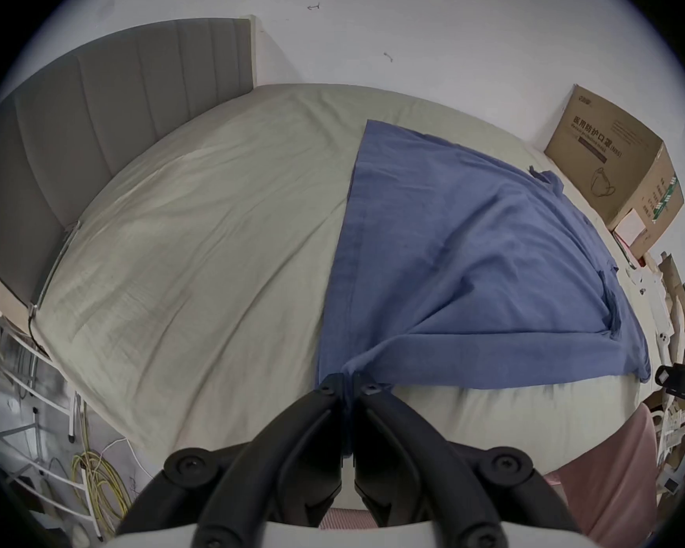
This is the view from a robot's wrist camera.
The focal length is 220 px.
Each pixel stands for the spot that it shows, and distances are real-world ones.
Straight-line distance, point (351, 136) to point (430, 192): 18.6 centimeters.
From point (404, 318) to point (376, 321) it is 2.1 centimeters.
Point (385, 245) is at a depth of 19.2 centimeters.
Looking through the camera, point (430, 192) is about 24.8 centimeters away.
